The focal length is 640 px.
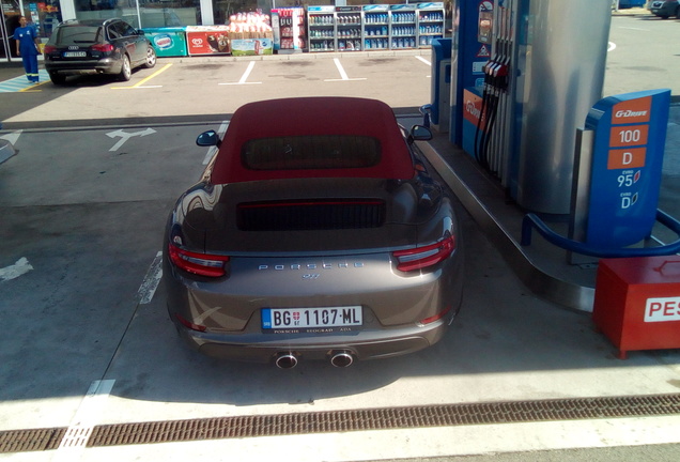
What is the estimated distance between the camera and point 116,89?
16.1m

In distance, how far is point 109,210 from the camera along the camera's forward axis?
7.18 m

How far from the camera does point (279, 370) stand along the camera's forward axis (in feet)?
13.3

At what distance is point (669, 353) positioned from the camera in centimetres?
413

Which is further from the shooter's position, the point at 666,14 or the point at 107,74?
the point at 666,14

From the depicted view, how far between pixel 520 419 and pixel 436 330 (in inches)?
26.1

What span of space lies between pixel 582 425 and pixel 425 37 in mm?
20588

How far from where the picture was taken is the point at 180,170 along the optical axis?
28.6 ft

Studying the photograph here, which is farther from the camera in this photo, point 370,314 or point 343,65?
point 343,65

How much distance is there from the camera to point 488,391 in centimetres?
379

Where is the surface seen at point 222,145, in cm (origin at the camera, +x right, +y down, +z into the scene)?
(-84, -61, 455)

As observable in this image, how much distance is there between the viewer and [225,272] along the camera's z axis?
3.44 meters

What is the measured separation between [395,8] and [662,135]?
1885 cm

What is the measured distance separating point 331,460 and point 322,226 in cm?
125

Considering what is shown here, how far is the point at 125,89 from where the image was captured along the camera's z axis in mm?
16109

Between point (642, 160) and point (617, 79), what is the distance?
39.2ft

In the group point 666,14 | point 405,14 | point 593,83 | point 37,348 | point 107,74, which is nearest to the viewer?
point 37,348

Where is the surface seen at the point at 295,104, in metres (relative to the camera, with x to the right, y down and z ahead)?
(-0.34, -0.96, 4.86)

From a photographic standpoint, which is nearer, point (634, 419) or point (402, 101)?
point (634, 419)

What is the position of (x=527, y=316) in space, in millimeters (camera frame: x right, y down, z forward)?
(1365, 618, 4637)

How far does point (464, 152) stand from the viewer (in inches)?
335

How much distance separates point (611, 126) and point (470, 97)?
3.39m

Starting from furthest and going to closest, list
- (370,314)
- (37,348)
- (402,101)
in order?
1. (402,101)
2. (37,348)
3. (370,314)
